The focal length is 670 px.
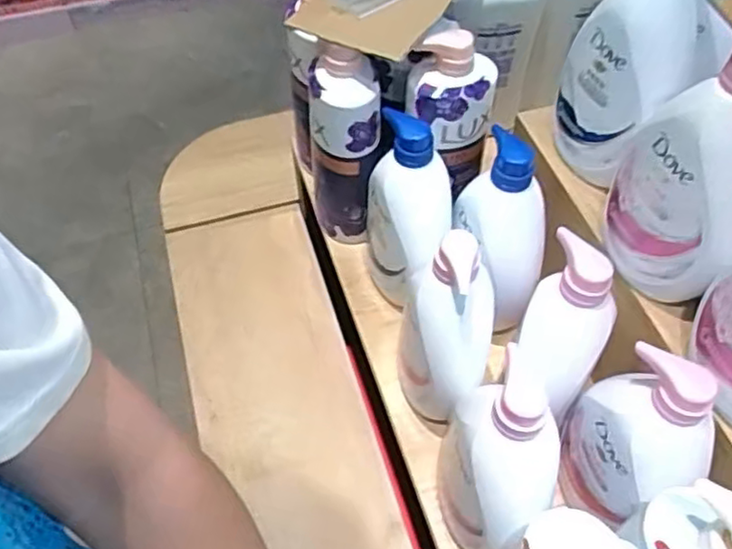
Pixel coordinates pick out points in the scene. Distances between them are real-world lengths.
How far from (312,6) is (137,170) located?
153.0 centimetres

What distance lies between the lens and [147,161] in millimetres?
2074

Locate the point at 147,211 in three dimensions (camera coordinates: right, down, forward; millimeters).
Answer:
(-657, -190, 1991)

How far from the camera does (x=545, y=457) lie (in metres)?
0.452

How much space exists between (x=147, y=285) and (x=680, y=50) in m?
1.732

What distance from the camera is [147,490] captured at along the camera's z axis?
0.346m

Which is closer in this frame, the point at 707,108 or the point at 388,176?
the point at 707,108

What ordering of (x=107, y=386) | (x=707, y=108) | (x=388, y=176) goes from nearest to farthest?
(x=107, y=386) < (x=707, y=108) < (x=388, y=176)

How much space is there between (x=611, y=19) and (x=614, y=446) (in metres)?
0.350

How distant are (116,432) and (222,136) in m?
0.834

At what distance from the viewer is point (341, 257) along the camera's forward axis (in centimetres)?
77.6

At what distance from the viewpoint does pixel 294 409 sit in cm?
80.9

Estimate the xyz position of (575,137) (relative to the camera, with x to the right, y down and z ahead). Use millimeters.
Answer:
(199, -131, 637)

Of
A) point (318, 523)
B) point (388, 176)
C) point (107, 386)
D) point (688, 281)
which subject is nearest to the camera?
point (107, 386)

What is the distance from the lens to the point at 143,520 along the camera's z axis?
1.157 feet

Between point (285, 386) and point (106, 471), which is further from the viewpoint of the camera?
point (285, 386)

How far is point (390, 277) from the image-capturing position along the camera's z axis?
27.57 inches

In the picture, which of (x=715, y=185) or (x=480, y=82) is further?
(x=480, y=82)

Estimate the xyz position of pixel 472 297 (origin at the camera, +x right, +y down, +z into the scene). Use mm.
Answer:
(84, 18, 531)

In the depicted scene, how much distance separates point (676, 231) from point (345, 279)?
1.184ft

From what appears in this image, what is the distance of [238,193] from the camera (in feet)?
3.295

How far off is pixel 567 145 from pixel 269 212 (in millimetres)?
472

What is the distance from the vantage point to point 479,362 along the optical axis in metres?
0.551
